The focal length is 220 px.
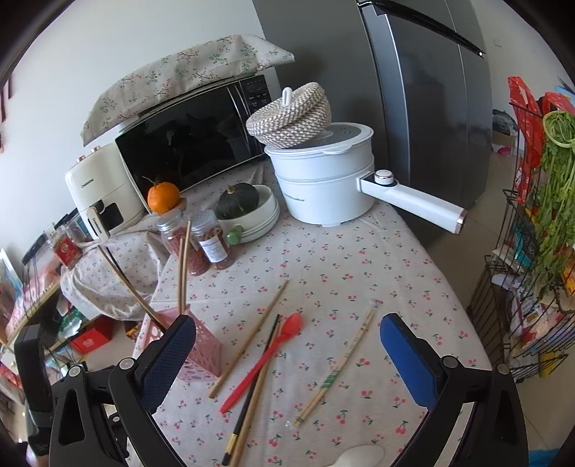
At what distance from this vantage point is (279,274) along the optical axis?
16.16 inches

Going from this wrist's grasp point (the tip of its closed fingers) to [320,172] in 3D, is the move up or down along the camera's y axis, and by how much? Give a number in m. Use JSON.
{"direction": "up", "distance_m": 0.180}

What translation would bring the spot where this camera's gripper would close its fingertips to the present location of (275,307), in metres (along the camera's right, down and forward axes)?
(-0.023, 0.053, 0.229)

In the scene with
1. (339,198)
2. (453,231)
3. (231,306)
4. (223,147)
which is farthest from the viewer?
(223,147)

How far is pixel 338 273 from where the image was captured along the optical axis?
0.376 m

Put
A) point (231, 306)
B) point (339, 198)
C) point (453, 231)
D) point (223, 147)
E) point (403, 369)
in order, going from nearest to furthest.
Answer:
point (403, 369)
point (453, 231)
point (231, 306)
point (339, 198)
point (223, 147)

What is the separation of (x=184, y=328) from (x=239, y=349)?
0.786ft

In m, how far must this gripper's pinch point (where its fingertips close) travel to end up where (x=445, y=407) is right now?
0.099

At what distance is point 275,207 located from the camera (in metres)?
0.501

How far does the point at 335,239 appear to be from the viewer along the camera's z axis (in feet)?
1.450

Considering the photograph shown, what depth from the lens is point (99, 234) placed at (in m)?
0.478

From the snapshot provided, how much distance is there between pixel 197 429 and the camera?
0.216m

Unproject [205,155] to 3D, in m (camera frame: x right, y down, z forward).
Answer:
(-0.233, -0.270, 0.540)

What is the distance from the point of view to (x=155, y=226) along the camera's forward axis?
1.925 ft

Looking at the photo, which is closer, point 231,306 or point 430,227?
point 231,306

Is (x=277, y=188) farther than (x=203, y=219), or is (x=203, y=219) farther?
(x=277, y=188)

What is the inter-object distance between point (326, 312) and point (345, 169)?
0.823ft

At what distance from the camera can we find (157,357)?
7.0 centimetres

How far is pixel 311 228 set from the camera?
19.12 inches

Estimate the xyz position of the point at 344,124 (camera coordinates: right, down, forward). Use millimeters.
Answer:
(134, -310, 457)

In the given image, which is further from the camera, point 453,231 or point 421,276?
point 421,276

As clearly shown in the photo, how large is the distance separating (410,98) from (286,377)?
1.920 ft

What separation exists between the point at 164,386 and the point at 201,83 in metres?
0.614

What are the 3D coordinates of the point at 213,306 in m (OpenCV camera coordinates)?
(-0.141, 0.100, 0.387)

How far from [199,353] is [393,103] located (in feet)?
1.998

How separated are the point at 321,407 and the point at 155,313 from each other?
25.4cm

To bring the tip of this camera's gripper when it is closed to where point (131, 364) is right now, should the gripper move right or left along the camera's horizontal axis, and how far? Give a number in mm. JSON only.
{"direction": "left", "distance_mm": 63}
